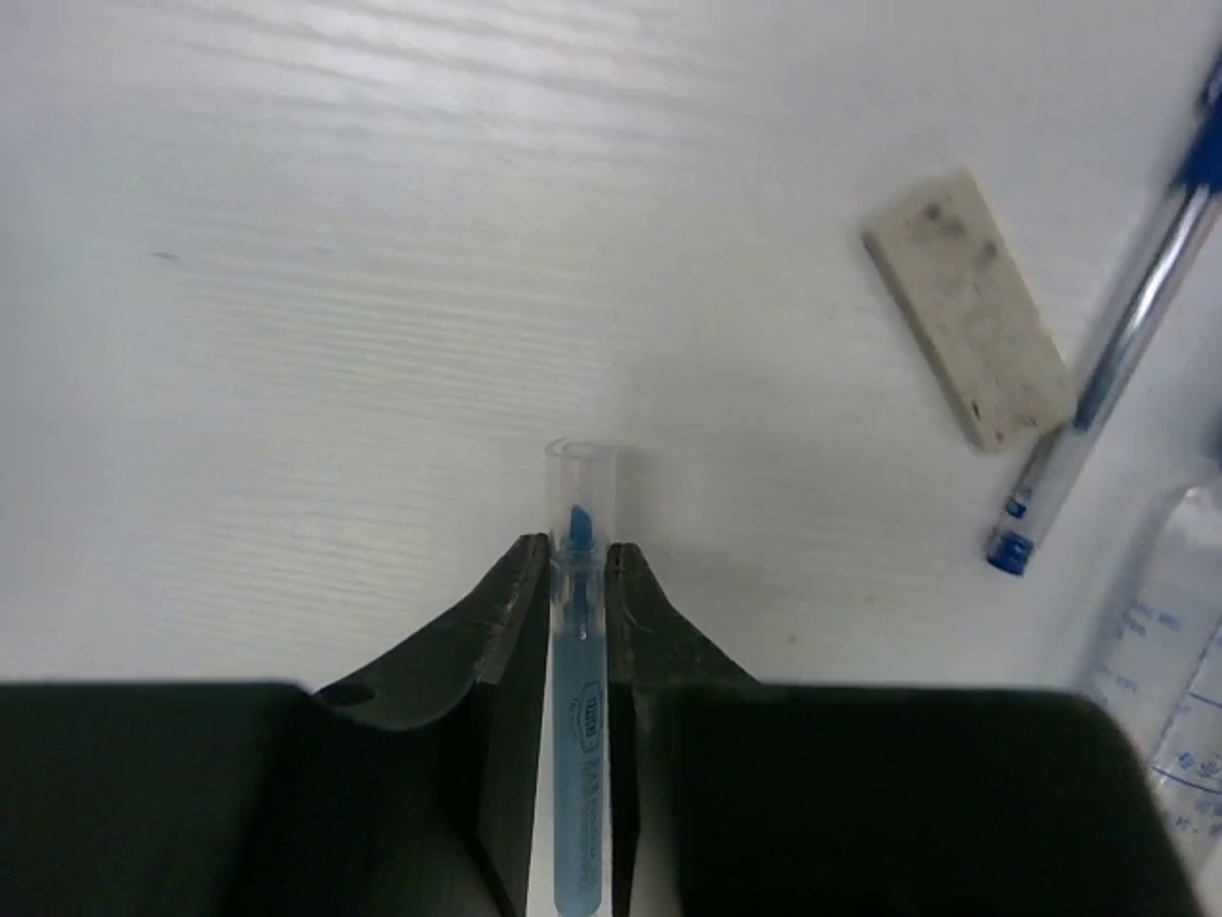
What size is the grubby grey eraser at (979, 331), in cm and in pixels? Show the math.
Physical size ~ 5.3 cm
Endpoints: (911, 194), (1028, 430)
Size in pixels = sqrt((1028 - 911)**2 + (430 - 194)**2) = 263 px
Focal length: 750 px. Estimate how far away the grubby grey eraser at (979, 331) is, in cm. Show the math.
Depth = focal length * physical size / size in pixels = 750 * 5.3 / 263 = 15.1 cm
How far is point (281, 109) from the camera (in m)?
0.149
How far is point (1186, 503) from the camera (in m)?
0.162
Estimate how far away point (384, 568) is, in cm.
17.5
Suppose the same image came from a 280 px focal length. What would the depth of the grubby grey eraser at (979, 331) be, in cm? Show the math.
Depth = focal length * physical size / size in pixels = 280 * 5.3 / 263 = 5.6 cm
